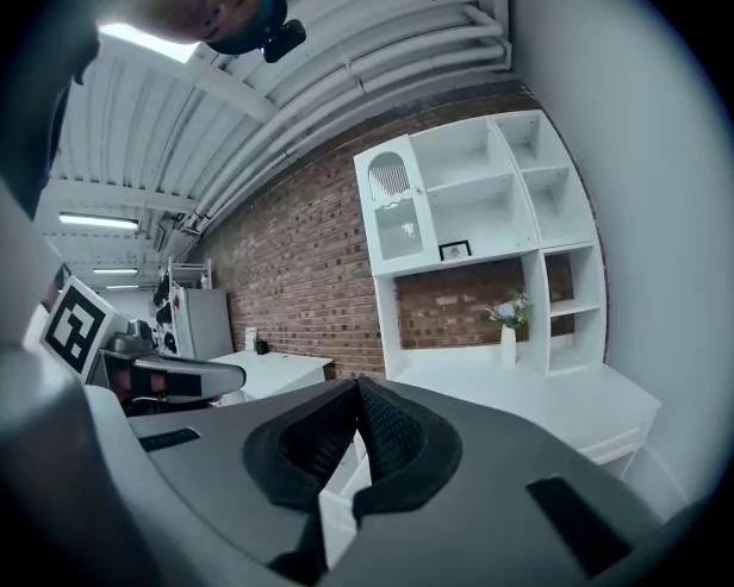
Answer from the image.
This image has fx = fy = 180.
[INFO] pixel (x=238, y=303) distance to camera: 187.7 centimetres
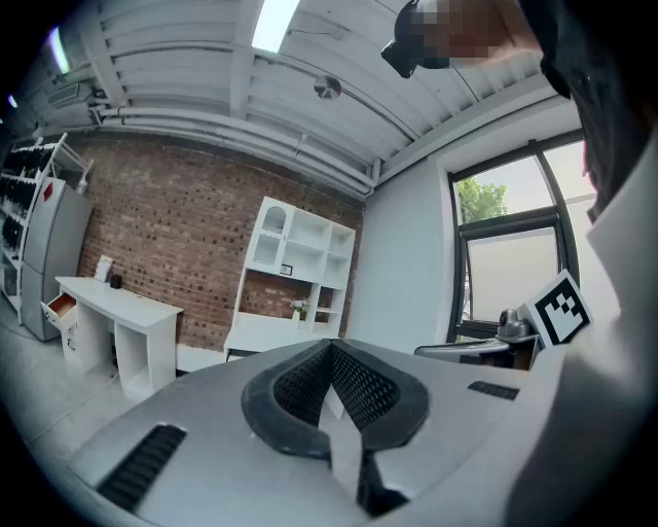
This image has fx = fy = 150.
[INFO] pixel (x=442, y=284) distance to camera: 102.0 centimetres
